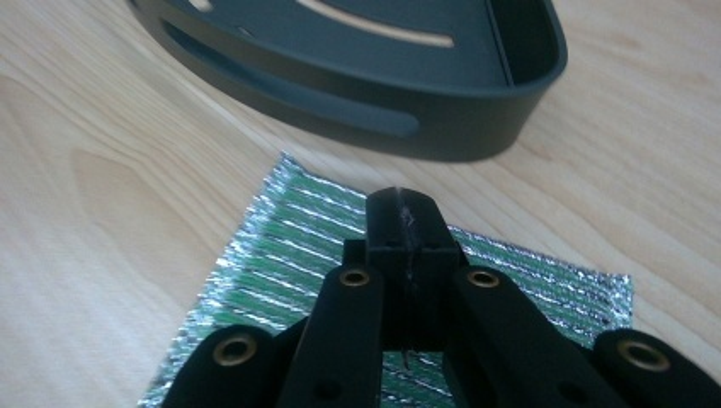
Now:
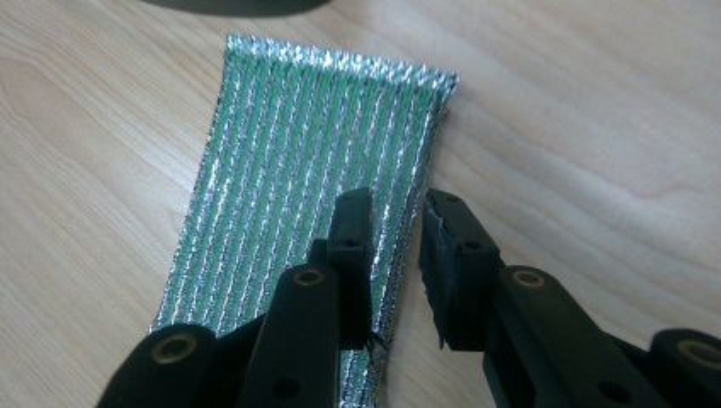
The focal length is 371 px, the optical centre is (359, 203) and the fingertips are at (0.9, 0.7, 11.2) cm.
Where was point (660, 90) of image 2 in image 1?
out of view
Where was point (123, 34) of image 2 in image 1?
[257, 152]
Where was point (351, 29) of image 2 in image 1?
[521, 186]
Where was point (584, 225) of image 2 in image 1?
out of view
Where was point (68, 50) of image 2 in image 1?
[183, 157]
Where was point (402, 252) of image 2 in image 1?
out of view
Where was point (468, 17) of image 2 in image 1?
[634, 192]
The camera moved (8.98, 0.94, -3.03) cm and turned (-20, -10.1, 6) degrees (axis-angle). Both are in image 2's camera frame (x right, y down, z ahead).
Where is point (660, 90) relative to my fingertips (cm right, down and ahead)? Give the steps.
Match in image 1: out of view, so can't triangulate
Depth ≈ 13.4 cm
Right of the camera = (x - centre x) · depth / focal length = (660 - 359) · 13.4 / 371 = 10.9 cm
Down from the camera = (y - centre y) · depth / focal length = (90 - 203) · 13.4 / 371 = -4.1 cm
Offset = (right, down, depth) - fingertips = (10.9, -4.1, 13.4) - (0.9, 0.7, 11.2) = (10.0, -4.8, 2.2) cm
Between the fingers? no
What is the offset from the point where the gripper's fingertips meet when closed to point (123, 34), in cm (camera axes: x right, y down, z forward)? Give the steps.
Match in image 1: (257, 152)
Lens distortion: small
Corrected for the turn = (257, 152) rotated by (20, 10.1, -6) degrees = (306, 21)
Disparity in x = 306 - 123 = 183 px
Pixels from centre = 306 - 359 = -53 px
Depth = (focal length · move right - pixels from centre · move ahead) / disparity = (371 · 8.98 - (-53) · (-3.03)) / 183 = (3331.58 - 160.59) / 183 = 3170.99 / 183 = 17.3 cm
Right of the camera ≈ -11.2 cm
Down from the camera ≈ -8.0 cm
Offset = (right, down, depth) - fingertips = (-11.2, -8.0, 17.3) - (0.9, 0.7, 11.2) = (-12.1, -8.7, 6.1) cm
Between the fingers? no
